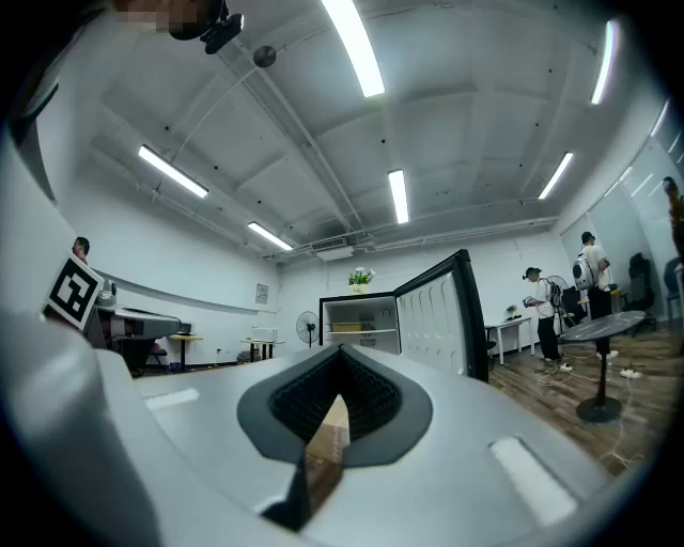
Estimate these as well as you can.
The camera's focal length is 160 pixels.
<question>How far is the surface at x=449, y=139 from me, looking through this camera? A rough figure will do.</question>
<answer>1.9 meters</answer>
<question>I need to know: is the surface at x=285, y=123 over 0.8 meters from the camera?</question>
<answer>Yes</answer>
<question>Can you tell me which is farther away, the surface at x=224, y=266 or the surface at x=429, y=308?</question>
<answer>The surface at x=224, y=266</answer>
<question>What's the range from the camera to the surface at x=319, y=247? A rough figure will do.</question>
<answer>4.0 meters</answer>
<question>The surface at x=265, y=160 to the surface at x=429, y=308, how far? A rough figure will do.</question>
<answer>2.9 meters</answer>
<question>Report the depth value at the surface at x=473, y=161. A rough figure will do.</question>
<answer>2.3 meters</answer>
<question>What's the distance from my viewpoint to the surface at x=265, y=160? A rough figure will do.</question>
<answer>2.2 meters</answer>
